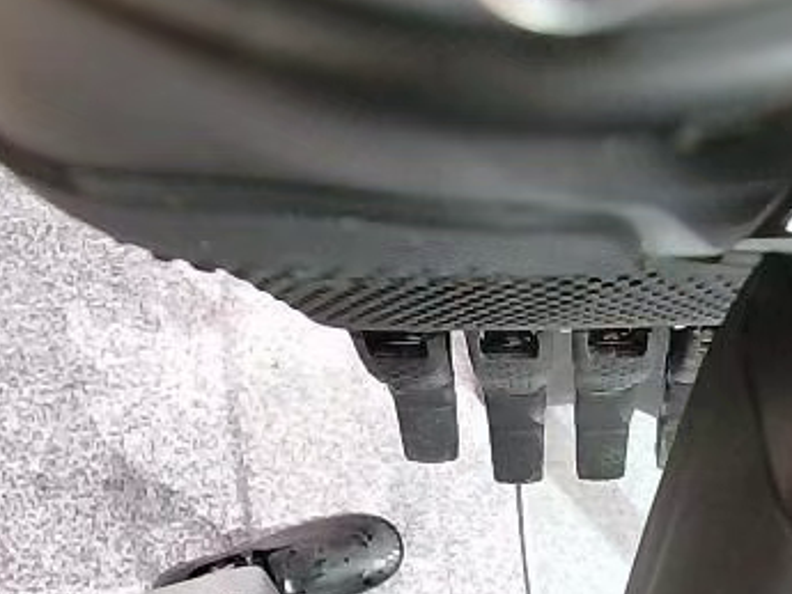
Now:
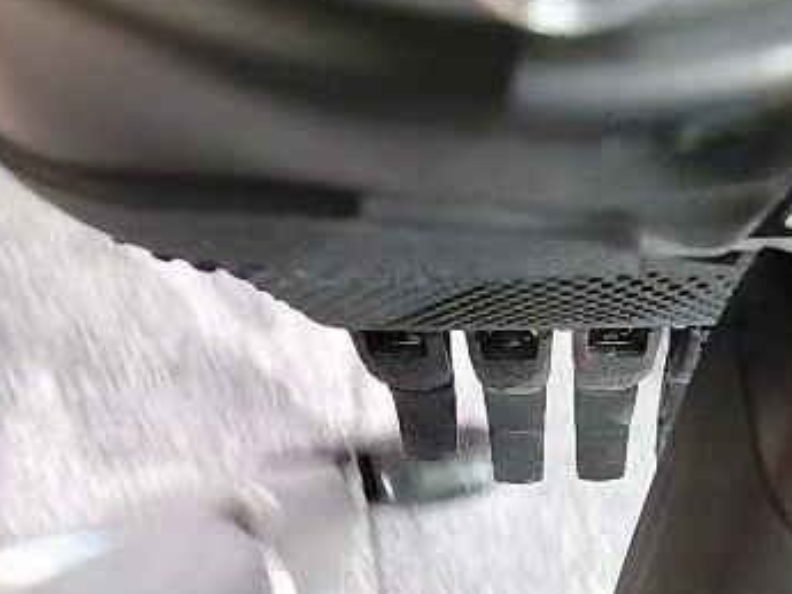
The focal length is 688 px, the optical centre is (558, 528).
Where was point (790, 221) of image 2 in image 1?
on the gripper
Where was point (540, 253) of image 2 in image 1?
on the gripper
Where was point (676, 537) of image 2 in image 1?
on the gripper
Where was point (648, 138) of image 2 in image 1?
on the gripper
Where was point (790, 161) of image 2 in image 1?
on the gripper
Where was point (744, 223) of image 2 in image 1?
on the gripper
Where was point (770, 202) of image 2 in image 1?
on the gripper
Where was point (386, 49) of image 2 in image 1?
on the gripper
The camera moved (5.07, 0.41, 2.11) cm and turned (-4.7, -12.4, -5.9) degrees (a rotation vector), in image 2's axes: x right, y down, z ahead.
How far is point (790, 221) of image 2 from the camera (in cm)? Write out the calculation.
In image 1: it moves with the camera, so can't triangulate
Depth by eye ≈ 5.3 cm
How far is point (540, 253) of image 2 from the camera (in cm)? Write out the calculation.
In image 1: it moves with the camera, so can't triangulate
Depth by eye ≈ 6.0 cm
